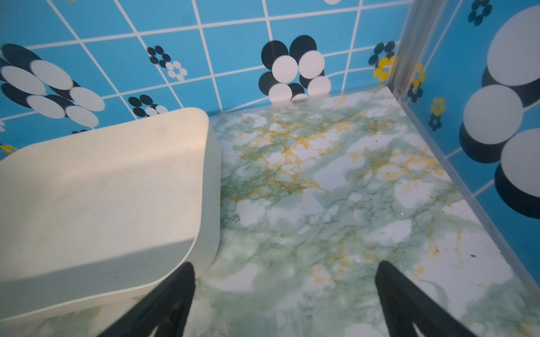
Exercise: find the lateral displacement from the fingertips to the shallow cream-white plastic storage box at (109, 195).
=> 11.7 in to the left
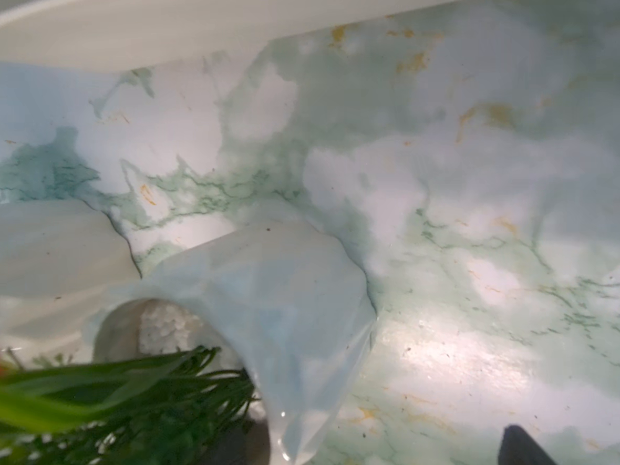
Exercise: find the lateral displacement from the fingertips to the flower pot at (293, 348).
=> 0.9 in to the left
